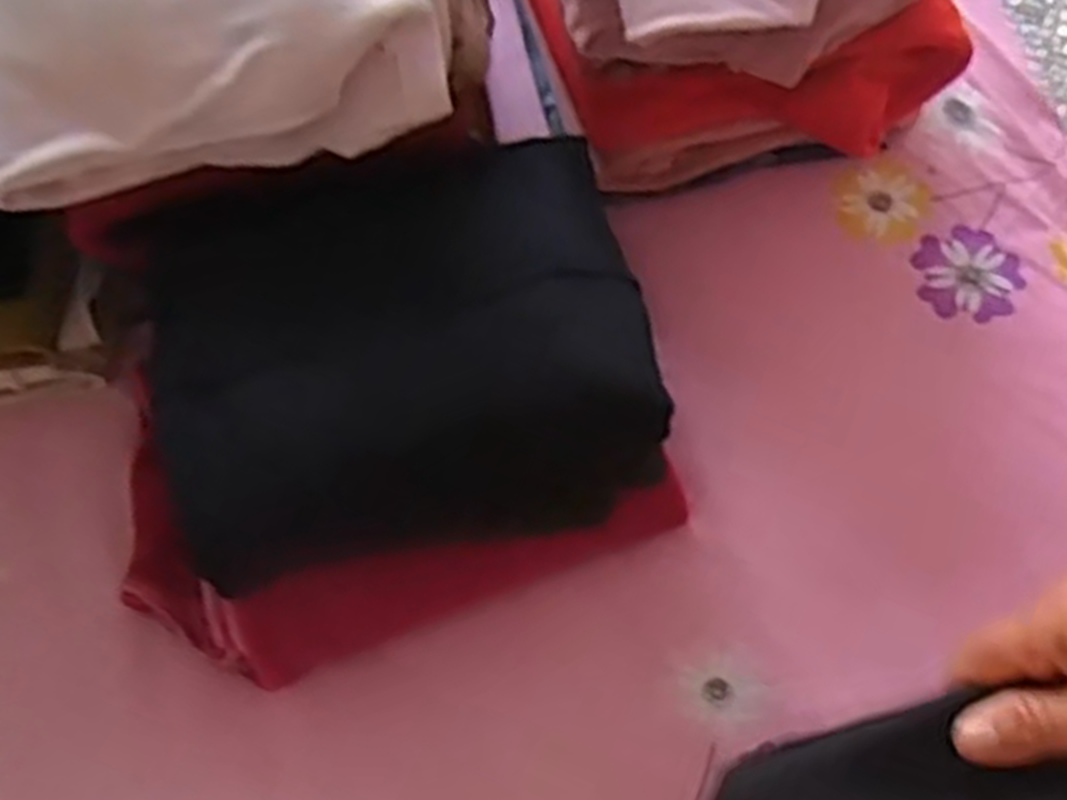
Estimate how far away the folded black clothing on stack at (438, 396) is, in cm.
50.2
